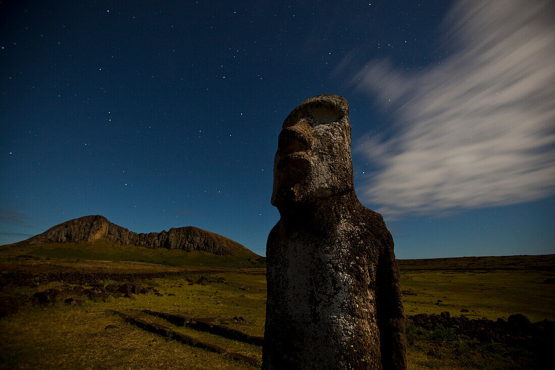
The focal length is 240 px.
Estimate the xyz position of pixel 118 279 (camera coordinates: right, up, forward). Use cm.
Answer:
(-1505, -900, 2311)

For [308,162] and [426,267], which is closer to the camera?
[308,162]

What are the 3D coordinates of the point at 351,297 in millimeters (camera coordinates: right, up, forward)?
(700, -1062, 2309)

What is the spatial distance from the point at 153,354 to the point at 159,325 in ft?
7.51

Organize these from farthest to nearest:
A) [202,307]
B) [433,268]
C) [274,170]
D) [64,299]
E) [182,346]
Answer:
[433,268] → [202,307] → [64,299] → [182,346] → [274,170]

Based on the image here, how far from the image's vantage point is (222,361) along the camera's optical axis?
734cm

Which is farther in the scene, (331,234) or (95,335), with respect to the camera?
(95,335)

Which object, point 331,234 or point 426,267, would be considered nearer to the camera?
point 331,234

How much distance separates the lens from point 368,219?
2783 millimetres

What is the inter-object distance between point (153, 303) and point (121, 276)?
45.3ft

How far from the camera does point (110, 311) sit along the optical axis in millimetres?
11992

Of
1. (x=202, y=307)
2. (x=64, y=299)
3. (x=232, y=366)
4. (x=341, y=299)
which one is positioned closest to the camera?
(x=341, y=299)

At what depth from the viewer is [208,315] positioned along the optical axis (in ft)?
43.0

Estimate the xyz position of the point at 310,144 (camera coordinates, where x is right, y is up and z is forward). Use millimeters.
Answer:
(352, 437, 2637)

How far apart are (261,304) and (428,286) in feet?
77.1

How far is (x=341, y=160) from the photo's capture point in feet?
9.12

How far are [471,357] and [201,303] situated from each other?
14.8m

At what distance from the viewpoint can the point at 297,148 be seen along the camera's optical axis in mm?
2609

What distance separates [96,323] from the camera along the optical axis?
10.2 m

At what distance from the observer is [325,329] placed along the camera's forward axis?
2.23 m

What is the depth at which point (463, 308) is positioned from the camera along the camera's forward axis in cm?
1662

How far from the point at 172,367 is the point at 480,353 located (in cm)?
1005

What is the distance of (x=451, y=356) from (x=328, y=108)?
32.6 ft
